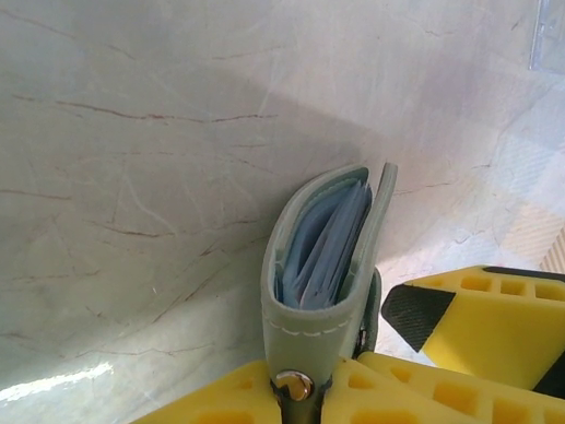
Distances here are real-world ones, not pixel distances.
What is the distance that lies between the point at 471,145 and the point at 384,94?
86mm

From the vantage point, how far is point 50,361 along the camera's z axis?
0.082 m

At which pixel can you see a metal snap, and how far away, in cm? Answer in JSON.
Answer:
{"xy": [298, 385], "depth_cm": 7.4}

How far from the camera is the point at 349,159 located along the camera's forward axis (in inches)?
4.81

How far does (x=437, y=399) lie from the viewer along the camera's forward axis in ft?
0.343

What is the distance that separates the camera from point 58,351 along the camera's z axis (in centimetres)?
8.2

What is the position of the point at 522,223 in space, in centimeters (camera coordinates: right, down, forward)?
(20.7, 1.0, 36.0)

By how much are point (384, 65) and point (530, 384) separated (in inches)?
4.62

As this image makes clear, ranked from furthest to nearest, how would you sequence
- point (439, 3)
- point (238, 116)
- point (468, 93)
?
point (468, 93), point (439, 3), point (238, 116)

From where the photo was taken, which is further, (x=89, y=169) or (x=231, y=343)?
(x=231, y=343)

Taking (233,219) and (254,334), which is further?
(254,334)

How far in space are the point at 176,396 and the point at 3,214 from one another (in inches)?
2.93

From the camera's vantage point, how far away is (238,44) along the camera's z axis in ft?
0.258

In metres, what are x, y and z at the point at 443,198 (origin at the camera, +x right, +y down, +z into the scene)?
(0.072, -0.006, 0.191)

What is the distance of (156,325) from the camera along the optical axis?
0.098 meters

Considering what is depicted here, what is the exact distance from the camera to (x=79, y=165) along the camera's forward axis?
6.8 centimetres

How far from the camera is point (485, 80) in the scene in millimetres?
163
